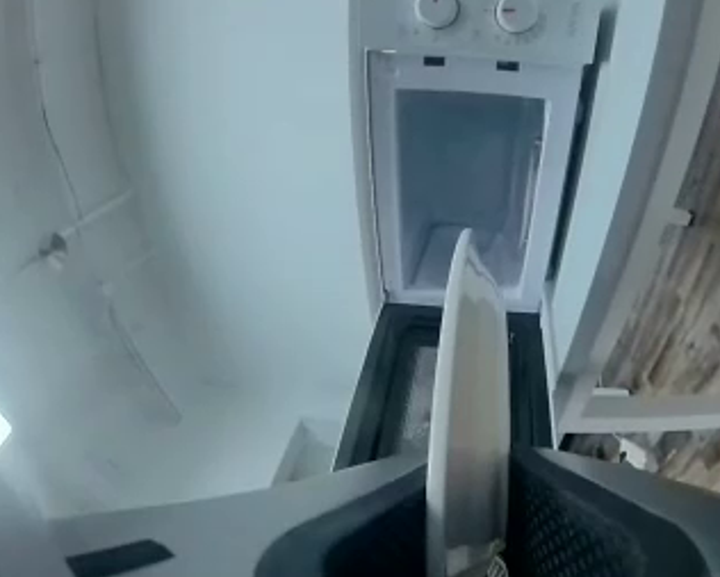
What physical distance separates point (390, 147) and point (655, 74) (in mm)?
294

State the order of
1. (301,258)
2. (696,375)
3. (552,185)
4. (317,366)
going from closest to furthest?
(552,185) → (696,375) → (301,258) → (317,366)

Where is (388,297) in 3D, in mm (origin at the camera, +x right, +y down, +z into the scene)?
(42, 14, 529)

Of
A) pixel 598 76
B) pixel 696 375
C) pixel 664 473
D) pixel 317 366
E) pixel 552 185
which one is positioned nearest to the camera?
pixel 598 76

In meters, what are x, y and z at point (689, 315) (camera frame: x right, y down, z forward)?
(1.229, 0.118, 0.918)

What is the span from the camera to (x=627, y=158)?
20.6 centimetres

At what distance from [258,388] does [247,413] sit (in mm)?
230

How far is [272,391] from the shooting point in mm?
2940

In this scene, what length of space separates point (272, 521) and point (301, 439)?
297.0cm

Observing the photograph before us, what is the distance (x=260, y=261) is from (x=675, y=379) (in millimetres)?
2228

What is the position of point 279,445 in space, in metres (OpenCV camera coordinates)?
(-0.640, 1.141, 2.561)

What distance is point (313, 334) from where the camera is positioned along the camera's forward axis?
7.804ft

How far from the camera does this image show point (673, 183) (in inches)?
8.31

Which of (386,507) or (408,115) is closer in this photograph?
(386,507)

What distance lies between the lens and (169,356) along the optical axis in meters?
2.766

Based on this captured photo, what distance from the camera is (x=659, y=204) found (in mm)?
225

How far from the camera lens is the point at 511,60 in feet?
0.979

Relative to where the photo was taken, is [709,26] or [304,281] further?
[304,281]

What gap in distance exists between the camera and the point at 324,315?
224.6 centimetres

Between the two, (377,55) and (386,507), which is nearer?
(386,507)

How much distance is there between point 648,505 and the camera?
0.162 feet

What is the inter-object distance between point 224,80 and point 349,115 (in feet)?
2.181

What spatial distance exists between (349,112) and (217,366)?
2.318 m
